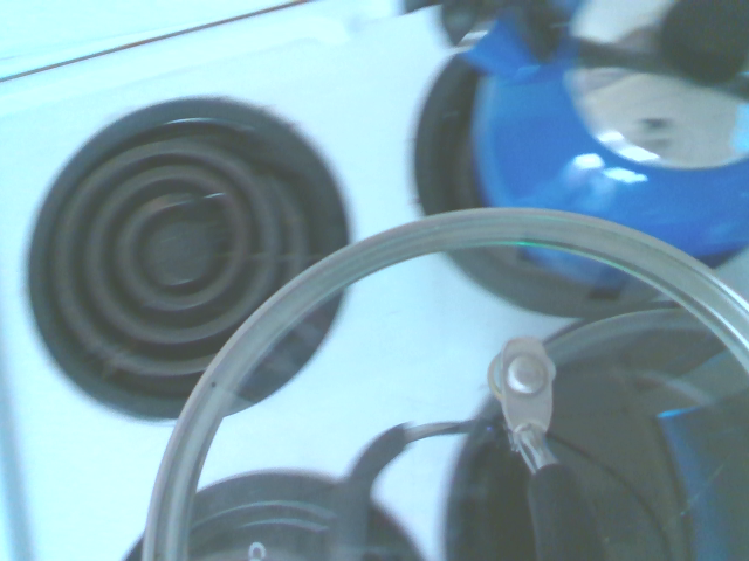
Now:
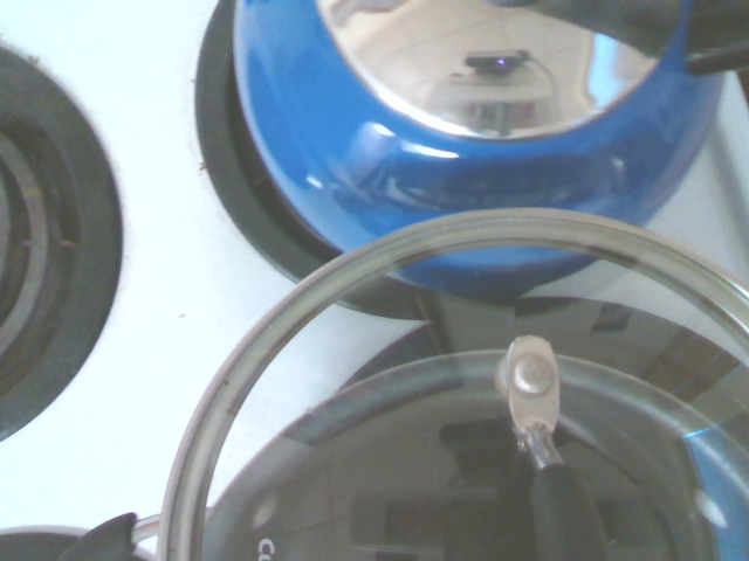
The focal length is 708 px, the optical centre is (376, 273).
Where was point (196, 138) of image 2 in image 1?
[408, 181]
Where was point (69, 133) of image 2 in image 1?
[318, 177]
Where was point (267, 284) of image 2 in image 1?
[460, 288]
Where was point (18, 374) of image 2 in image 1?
[279, 350]
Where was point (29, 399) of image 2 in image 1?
[286, 369]
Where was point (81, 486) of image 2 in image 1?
[322, 435]
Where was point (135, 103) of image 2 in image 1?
[364, 156]
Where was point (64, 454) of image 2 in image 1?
[311, 410]
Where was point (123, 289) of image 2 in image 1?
[354, 290]
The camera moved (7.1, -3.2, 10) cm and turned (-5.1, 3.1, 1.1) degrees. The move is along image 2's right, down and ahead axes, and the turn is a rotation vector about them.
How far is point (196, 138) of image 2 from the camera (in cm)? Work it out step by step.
Match in image 1: (408, 181)
Lens distortion: small
Corrected for the turn = (408, 181) rotated by (5.1, -3.1, -1.1) degrees = (367, 116)
Disparity in x = 367 - 196 = 171 px
Pixels from centre = 367 - 376 = -9 px
Depth = (focal length × move right - pixels from centre × move ahead) / disparity = (708 × 7.1 - (-9) × 10) / 171 = (5026.8 - (-90)) / 171 = 5116.8 / 171 = 29.9 cm
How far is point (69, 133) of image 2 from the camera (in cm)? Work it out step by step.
Match in image 1: (318, 177)
Lens distortion: small
Corrected for the turn = (318, 177) rotated by (5.1, -3.1, -1.1) degrees = (275, 113)
Disparity in x = 275 - 69 = 206 px
Pixels from centre = 275 - 376 = -101 px
Depth = (focal length × move right - pixels from centre × move ahead) / disparity = (708 × 7.1 - (-101) × 10) / 206 = (5026.8 - (-1010)) / 206 = 6036.8 / 206 = 29.3 cm
